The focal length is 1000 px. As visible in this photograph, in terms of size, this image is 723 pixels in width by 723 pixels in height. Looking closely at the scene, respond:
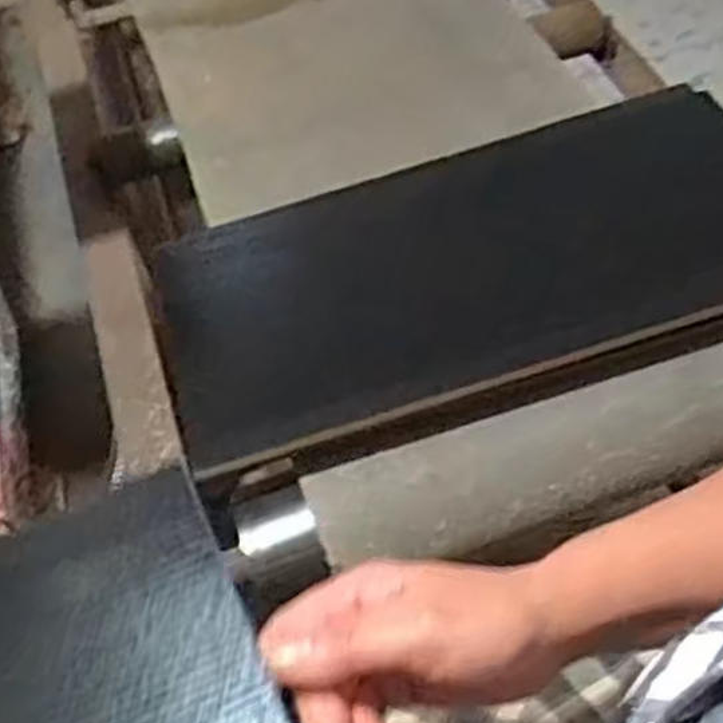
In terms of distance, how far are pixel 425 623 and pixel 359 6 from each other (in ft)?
3.072

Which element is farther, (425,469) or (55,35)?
(55,35)

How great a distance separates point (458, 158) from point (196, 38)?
1.297 feet

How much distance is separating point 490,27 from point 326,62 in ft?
0.653

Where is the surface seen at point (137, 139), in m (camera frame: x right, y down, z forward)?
(-0.240, -0.238, 1.104)

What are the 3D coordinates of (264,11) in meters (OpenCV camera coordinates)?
(-0.120, -0.436, 1.275)

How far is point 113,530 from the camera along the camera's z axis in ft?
1.415

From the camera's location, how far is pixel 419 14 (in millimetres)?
1155

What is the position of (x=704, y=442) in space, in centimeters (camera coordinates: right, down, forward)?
(26.2, 6.2, 74.4)

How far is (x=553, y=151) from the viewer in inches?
35.94

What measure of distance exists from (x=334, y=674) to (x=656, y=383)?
464 millimetres

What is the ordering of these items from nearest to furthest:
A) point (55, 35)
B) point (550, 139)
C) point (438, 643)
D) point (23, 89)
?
1. point (438, 643)
2. point (550, 139)
3. point (55, 35)
4. point (23, 89)

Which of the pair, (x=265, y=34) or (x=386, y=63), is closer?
(x=386, y=63)

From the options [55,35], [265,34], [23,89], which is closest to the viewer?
[265,34]

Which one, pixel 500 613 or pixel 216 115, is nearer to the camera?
pixel 500 613

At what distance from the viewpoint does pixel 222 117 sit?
3.375 ft

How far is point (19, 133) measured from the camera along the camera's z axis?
2.397 m

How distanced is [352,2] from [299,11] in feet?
0.231

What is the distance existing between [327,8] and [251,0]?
15.1 centimetres

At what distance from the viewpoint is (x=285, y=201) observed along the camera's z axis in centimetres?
92.0

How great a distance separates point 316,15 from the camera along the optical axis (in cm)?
118.1

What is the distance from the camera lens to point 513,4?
1.159 meters

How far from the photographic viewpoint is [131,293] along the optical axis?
36.54 inches
